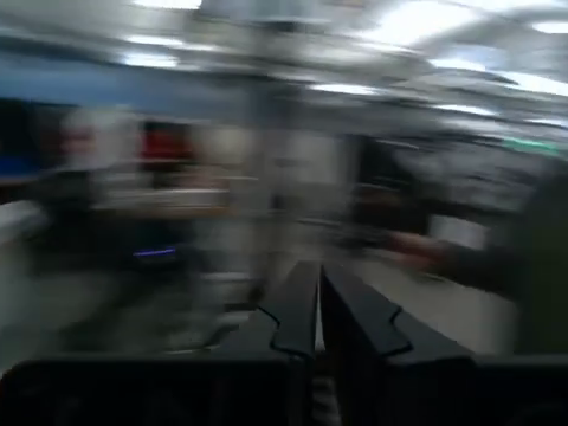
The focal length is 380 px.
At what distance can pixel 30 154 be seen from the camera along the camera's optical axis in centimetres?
302.2

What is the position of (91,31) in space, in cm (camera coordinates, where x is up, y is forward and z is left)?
(141.0, 298.1, 149.4)

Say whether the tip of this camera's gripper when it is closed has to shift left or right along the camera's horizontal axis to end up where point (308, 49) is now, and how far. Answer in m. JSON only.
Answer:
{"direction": "right", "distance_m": 0.185}

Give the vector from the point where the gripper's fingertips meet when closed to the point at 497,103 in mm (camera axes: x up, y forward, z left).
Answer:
(919, 3002, -1742)

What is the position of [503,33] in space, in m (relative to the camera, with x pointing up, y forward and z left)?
(1.439, 3.037, -1.761)

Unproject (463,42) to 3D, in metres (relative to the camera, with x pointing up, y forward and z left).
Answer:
(1.384, 3.073, -1.451)

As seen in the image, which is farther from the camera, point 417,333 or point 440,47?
point 440,47

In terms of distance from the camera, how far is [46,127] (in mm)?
3017

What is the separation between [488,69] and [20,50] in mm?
3726

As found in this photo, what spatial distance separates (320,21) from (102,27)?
5.591 ft

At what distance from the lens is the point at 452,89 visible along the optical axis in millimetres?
3125

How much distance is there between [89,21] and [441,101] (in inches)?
112.50

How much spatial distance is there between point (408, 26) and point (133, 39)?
220.3cm

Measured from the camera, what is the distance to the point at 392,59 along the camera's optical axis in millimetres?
3125

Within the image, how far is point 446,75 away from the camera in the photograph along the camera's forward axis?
3.110 metres

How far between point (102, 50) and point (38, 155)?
3.188 ft

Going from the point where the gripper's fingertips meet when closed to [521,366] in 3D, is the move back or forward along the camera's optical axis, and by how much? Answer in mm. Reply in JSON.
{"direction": "back", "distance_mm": 74}

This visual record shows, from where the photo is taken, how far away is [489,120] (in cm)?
312.6

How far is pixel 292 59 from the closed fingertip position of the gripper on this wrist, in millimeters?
3261

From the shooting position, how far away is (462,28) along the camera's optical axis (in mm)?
3060

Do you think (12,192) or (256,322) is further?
(12,192)

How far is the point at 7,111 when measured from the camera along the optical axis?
2.999 m

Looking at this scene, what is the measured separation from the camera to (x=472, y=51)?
10.118 ft

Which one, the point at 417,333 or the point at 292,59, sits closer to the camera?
the point at 417,333

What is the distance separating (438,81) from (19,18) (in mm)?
3290
